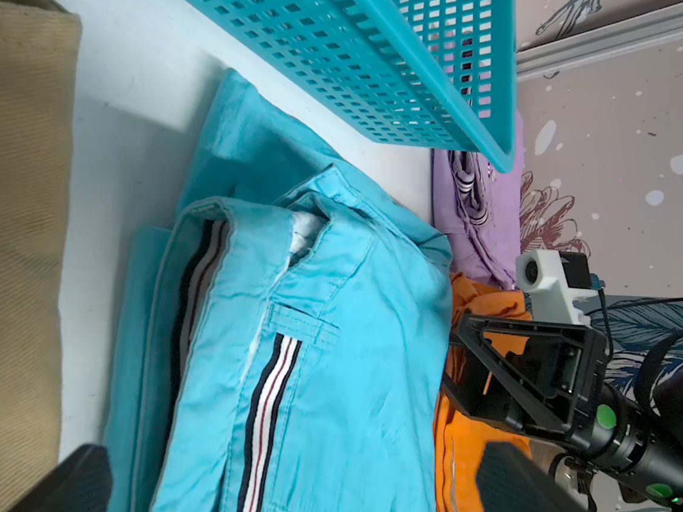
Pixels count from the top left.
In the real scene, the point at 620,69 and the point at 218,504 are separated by 909mm, point to point.
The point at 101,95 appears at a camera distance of 161mm.
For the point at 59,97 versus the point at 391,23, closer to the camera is the point at 59,97.
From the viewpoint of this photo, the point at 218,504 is 169mm away.
